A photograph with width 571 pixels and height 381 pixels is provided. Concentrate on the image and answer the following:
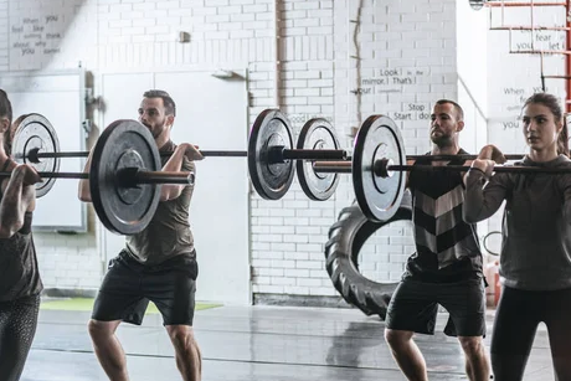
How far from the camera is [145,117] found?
533 centimetres

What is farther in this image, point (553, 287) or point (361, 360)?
point (361, 360)

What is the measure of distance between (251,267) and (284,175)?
4.13m

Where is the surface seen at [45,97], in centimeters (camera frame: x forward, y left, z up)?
(999, 202, 78)

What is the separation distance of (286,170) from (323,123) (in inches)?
19.3

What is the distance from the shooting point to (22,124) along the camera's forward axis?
231 inches

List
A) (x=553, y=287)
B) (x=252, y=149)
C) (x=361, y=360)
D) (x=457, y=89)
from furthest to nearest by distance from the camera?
(x=457, y=89), (x=361, y=360), (x=252, y=149), (x=553, y=287)

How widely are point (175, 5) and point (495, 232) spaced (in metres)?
3.17

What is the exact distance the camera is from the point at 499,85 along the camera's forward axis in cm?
898

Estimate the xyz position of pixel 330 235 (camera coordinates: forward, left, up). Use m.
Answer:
(8.68, -0.33, -0.33)

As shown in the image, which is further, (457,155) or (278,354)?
(278,354)

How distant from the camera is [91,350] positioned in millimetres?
7375

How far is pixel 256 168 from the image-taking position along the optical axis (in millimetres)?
5120

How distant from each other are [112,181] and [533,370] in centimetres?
317

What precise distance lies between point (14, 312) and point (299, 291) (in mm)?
5376

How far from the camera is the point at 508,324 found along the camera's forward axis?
410 centimetres

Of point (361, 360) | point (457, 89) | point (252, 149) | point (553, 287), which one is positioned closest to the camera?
point (553, 287)

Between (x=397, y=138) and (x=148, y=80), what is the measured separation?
5007mm

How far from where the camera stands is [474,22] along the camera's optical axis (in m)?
8.99

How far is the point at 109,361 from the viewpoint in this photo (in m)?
5.15

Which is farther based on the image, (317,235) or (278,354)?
(317,235)

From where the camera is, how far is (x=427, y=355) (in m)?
7.04

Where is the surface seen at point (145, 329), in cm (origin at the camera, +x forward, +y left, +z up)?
(824, 96, -96)
